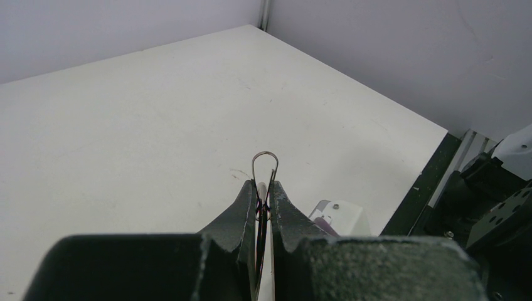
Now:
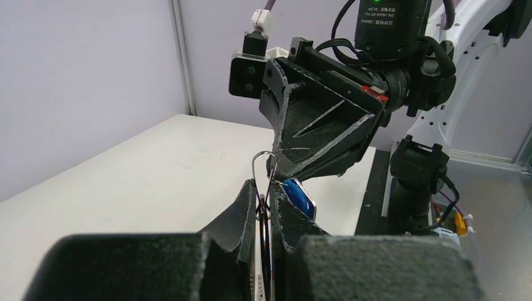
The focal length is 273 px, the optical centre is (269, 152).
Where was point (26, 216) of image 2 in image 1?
[93, 88]
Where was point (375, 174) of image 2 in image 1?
[436, 158]
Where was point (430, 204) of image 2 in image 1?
[485, 213]
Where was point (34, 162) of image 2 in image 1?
[105, 36]
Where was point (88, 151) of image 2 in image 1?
[155, 39]
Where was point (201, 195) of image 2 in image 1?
[253, 120]
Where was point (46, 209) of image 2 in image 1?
[110, 86]
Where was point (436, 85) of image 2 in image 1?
moved
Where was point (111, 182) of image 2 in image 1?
[171, 79]
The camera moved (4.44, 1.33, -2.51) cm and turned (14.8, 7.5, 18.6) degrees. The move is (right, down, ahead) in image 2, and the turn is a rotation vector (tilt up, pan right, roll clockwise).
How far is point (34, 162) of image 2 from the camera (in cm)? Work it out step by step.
In image 1: (105, 36)
Lens distortion: small
Without the rotation = (105, 36) rotated by (-14.8, -7.5, -18.6) degrees = (43, 169)
Parallax in x = 43 − 34 = 9 px, too small to triangulate
Estimated depth ≈ 61.8 cm
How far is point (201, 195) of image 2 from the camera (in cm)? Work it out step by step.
In image 1: (253, 120)
Lens distortion: small
Without the rotation = (253, 120) rotated by (-14.8, -7.5, -18.6) degrees = (219, 203)
Parallax in x = 219 − 201 = 18 px
Pixels from centre = 219 − 269 = -50 px
Depth = (focal length × move right − pixels from centre × move ahead) ÷ parallax = (273 × 4.44 − (-50) × (-2.51)) ÷ 18 = (1212.12 − 125.5) ÷ 18 = 1086.62 ÷ 18 = 60.4 cm
